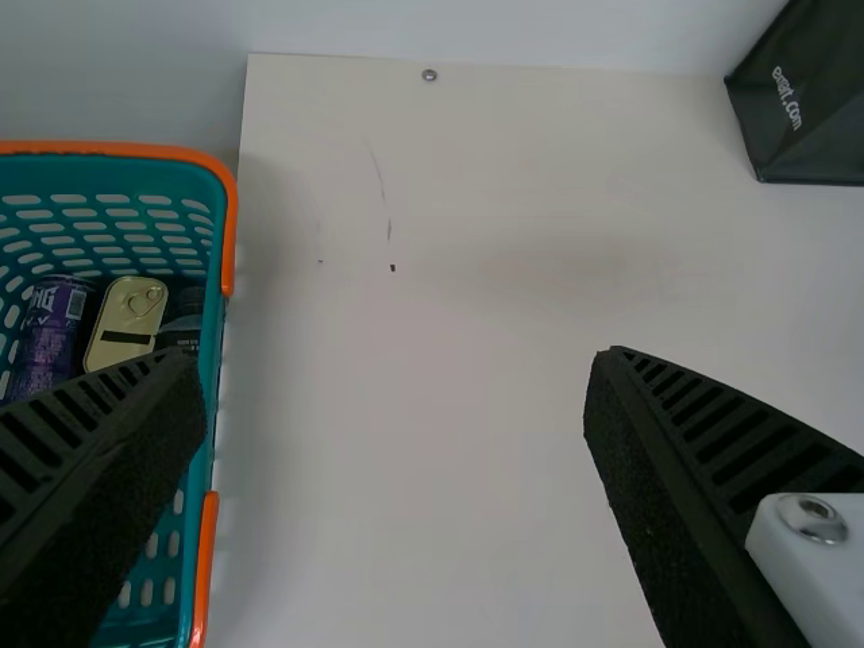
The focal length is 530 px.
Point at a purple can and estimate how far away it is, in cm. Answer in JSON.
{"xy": [43, 363], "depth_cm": 45.4}
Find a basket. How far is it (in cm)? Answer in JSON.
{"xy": [91, 209], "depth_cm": 44.1}
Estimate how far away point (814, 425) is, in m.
0.422
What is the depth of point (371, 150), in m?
0.472
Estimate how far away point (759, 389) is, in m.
0.428
